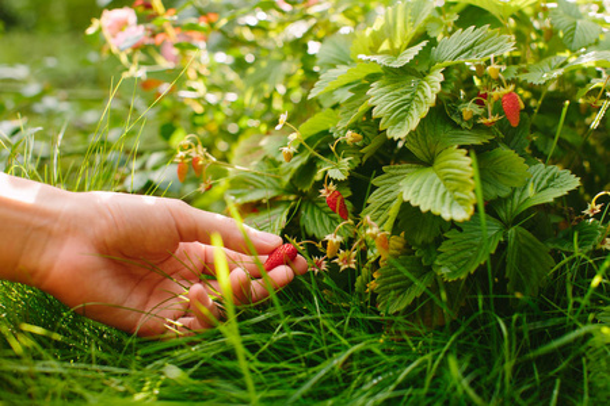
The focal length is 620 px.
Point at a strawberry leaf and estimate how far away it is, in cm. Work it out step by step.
Position in the image: (441, 137)
Edge pixels: (405, 142), (490, 133)
Size in pixels = sqrt((490 - 405)^2 + (142 - 133)^2) = 85 px
Actual size ≈ 5.0 cm
Distance = focal length * actual size / size in pixels = 620 * 5.0 / 85 = 36.5 cm
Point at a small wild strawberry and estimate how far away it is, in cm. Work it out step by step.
Position in the image: (335, 200)
Edge pixels: (326, 186), (346, 219)
Size in pixels = sqrt((346 - 326)^2 + (219 - 186)^2) = 39 px
Actual size ≈ 2.4 cm
Distance = focal length * actual size / size in pixels = 620 * 2.4 / 39 = 38.2 cm
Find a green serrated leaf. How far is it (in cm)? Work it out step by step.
Position in the image: (536, 191)
Edge pixels: (496, 211), (570, 172)
Size in pixels = sqrt((570 - 496)^2 + (211 - 172)^2) = 84 px
Actual size ≈ 4.8 cm
Distance = focal length * actual size / size in pixels = 620 * 4.8 / 84 = 35.4 cm
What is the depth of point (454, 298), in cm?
36.0
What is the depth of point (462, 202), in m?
0.315
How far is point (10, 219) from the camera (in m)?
0.380
